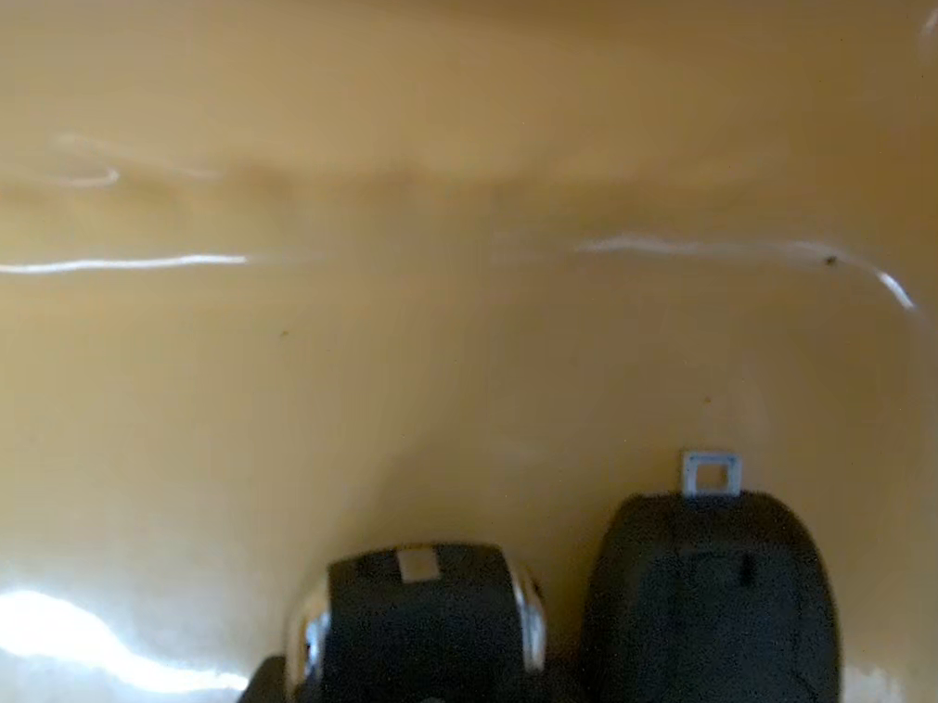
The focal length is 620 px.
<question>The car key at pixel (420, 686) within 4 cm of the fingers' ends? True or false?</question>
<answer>True.</answer>
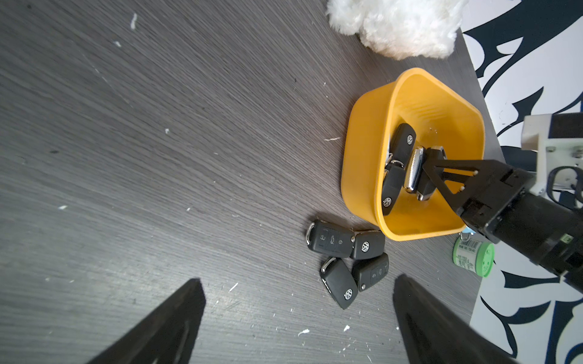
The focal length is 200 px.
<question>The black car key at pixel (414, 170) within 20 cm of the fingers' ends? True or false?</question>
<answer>False.</answer>
